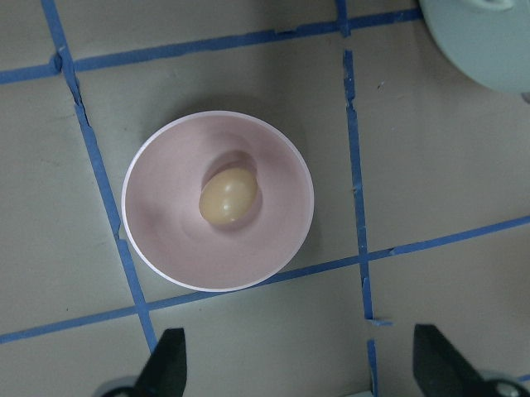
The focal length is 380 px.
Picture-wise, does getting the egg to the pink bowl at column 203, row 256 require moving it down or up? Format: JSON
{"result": "down"}
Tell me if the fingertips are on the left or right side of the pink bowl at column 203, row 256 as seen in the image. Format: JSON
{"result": "right"}
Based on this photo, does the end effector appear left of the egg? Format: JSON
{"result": false}
